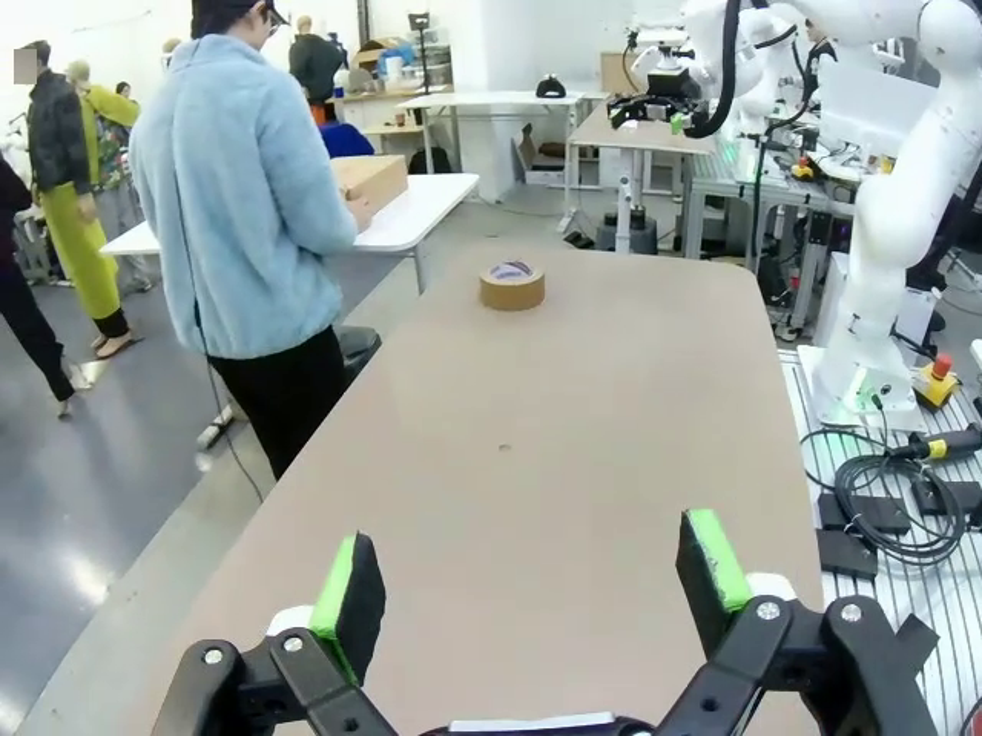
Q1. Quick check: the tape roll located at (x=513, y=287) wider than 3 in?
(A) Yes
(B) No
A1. (A) Yes

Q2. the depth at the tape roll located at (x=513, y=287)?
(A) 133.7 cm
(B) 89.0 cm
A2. (B) 89.0 cm

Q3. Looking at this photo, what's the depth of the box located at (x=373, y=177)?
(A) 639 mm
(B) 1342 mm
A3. (B) 1342 mm

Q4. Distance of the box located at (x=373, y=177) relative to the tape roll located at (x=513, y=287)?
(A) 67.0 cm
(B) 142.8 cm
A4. (A) 67.0 cm

